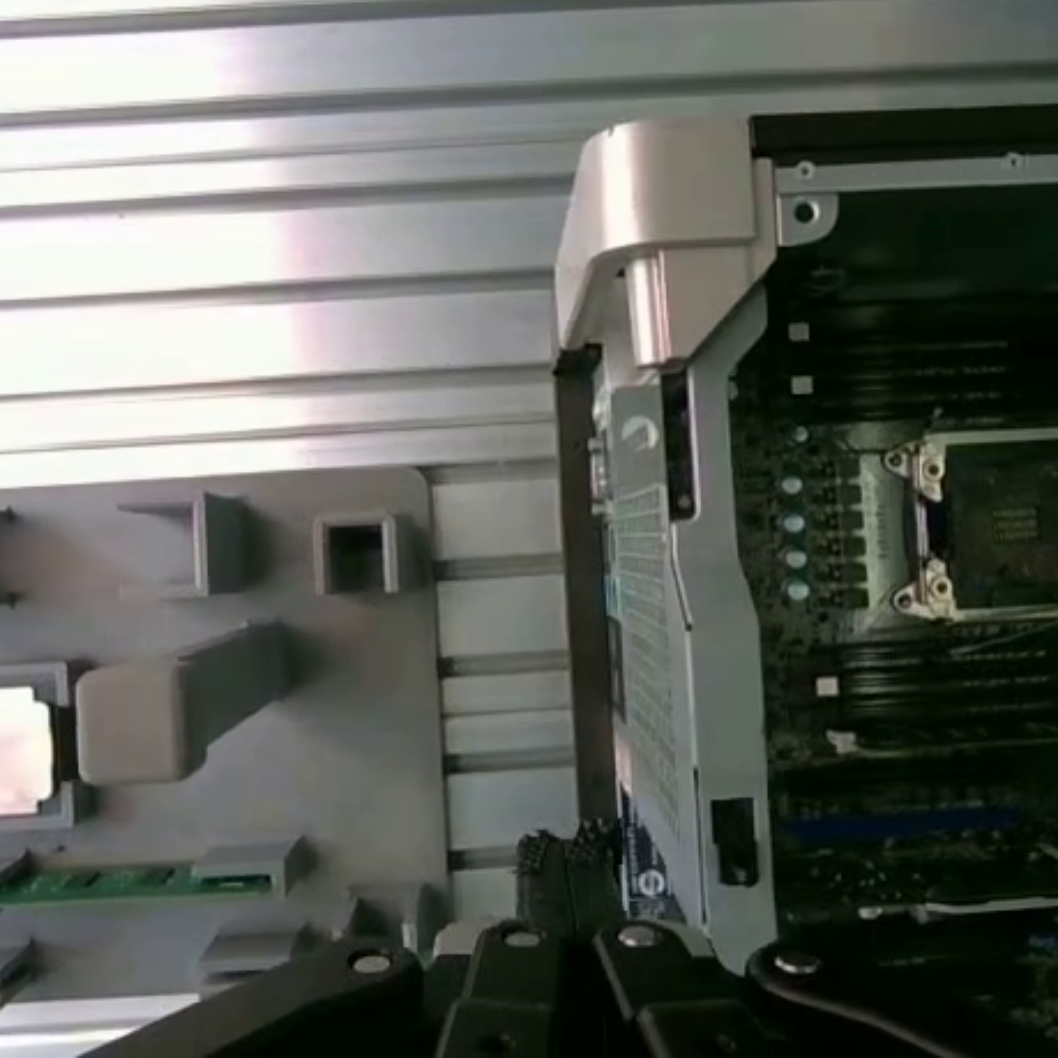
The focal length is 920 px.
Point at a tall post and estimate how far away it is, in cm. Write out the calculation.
Position in the image: (187, 692)
Endpoints: (171, 658), (202, 765)
Size in the image = sqrt((202 - 171)^2 + (765 - 658)^2) = 111 px
Actual size: about 3.0 cm
Distance = focal length * actual size / size in the image = 920 * 3.0 / 111 = 24.9 cm
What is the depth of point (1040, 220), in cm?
25.4
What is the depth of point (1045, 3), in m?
0.387
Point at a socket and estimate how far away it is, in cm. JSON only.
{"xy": [1019, 517], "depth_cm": 36.0}
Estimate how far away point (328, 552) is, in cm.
33.5
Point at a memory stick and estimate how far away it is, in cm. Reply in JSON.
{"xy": [93, 886], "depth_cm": 35.0}
